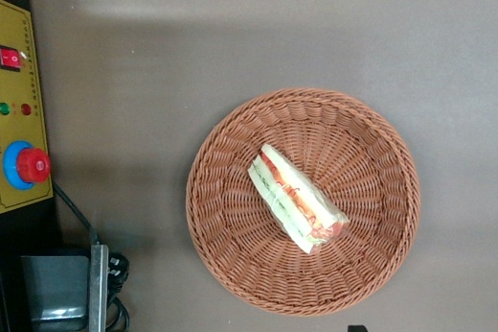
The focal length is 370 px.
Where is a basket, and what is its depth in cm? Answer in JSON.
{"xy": [377, 189], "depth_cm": 51.2}
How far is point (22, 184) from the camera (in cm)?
44.5
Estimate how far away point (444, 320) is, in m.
0.57
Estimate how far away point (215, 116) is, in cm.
50.2
